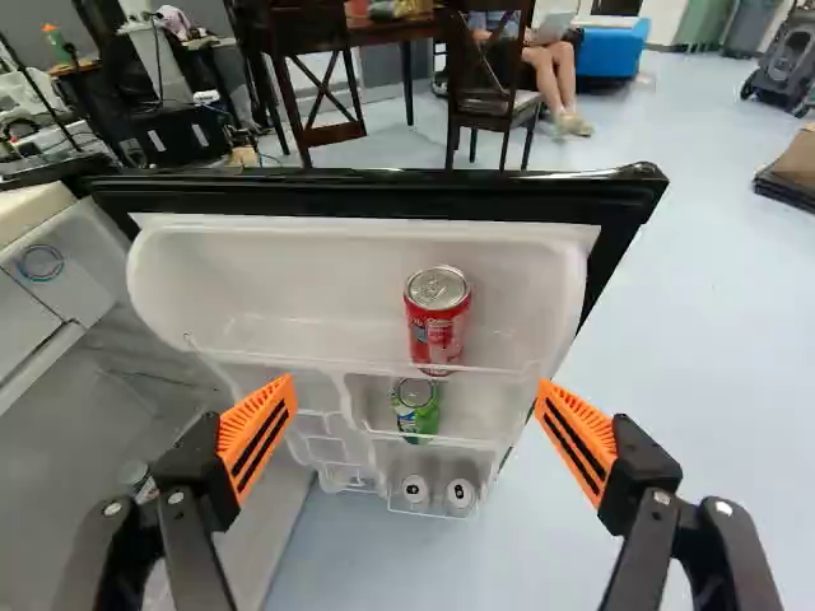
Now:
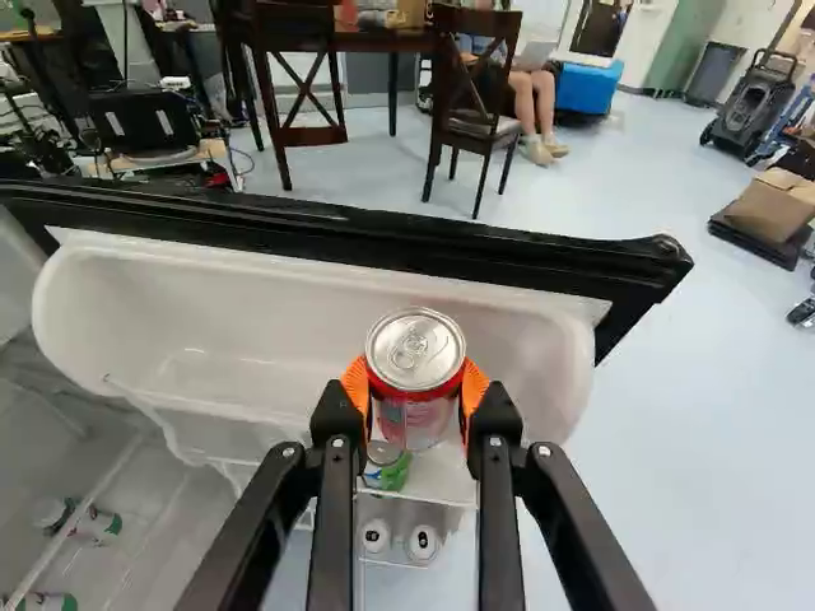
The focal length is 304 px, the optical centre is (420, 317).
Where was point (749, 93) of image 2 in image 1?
[792, 38]
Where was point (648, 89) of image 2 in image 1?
[681, 45]
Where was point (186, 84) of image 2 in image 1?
[215, 97]
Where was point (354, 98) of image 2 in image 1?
[371, 92]
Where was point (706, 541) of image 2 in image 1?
[752, 505]
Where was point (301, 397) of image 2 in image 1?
[339, 346]
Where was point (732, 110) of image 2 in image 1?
[775, 58]
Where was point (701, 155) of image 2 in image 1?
[741, 110]
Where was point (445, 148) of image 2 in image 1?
[463, 130]
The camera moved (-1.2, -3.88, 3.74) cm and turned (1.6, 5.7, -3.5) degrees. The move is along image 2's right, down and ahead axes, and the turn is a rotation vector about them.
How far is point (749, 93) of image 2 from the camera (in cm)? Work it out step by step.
Same point in image 1: (792, 38)
Lens distortion: too large to triangulate
Depth: about 280.9 cm
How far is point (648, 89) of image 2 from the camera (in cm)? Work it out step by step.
Same point in image 1: (681, 45)
Lens distortion: too large to triangulate
Depth: about 525.9 cm
